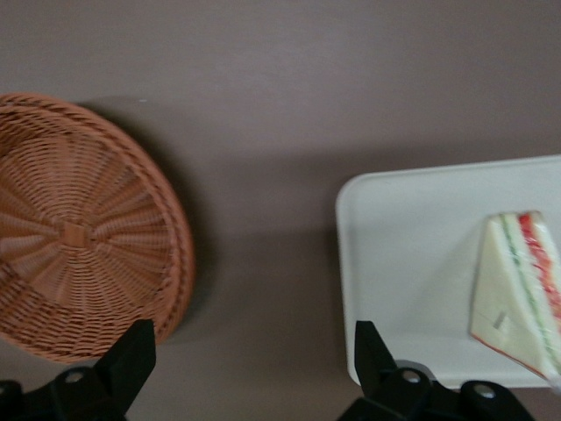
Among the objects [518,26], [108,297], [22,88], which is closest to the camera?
[518,26]

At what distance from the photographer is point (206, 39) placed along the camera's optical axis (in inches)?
12.49

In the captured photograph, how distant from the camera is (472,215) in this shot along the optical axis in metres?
0.341

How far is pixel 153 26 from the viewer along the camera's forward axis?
318 millimetres

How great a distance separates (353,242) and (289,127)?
137mm

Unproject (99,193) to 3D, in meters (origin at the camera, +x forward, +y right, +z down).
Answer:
(0.361, -0.196, -0.023)

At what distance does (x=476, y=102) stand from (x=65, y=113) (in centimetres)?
37.0

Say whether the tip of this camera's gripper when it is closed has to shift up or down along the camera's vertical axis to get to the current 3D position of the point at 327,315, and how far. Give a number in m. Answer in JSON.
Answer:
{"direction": "down", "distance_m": 0.064}

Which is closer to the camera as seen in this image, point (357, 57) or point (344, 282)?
point (357, 57)

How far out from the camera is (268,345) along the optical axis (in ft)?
1.371

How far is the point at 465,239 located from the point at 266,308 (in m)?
0.231

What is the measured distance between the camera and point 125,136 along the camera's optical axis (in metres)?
0.297

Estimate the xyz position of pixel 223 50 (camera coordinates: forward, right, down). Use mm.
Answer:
(319, -56, -155)

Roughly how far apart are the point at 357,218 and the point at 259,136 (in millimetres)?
131

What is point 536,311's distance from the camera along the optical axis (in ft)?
0.996

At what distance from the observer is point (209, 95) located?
1.090 feet

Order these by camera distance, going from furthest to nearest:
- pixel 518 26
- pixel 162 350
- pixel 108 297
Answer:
pixel 162 350, pixel 108 297, pixel 518 26

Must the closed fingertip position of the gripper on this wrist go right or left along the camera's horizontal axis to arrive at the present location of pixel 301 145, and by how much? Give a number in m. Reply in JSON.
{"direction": "right", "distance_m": 0.031}

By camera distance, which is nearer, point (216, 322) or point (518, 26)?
point (518, 26)

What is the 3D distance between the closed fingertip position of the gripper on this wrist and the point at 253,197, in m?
0.210

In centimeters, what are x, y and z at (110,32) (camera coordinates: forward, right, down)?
(32.3, -16.5, -17.4)

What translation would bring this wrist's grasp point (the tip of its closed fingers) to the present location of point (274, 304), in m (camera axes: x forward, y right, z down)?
(0.236, 0.003, 0.053)

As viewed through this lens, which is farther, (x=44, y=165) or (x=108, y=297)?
(x=108, y=297)

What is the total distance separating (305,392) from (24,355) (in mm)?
386

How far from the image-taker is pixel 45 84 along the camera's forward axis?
0.344 m

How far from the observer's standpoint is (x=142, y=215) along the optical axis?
363 millimetres

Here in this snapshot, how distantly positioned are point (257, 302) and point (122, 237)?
0.553 ft
